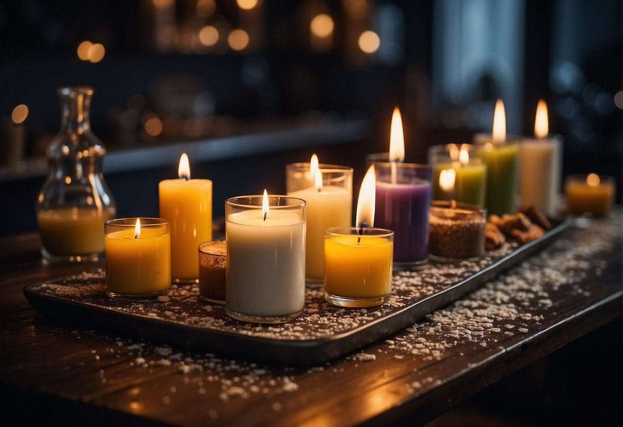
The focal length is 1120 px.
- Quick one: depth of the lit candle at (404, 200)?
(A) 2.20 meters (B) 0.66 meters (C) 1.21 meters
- C
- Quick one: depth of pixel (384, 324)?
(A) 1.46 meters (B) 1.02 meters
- B
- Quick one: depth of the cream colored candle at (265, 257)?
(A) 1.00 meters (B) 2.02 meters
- A
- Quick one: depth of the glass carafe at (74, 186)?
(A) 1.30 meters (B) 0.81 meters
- A
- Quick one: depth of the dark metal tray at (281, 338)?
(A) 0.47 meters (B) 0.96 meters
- B
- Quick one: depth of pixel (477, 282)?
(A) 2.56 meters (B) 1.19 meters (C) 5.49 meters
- B
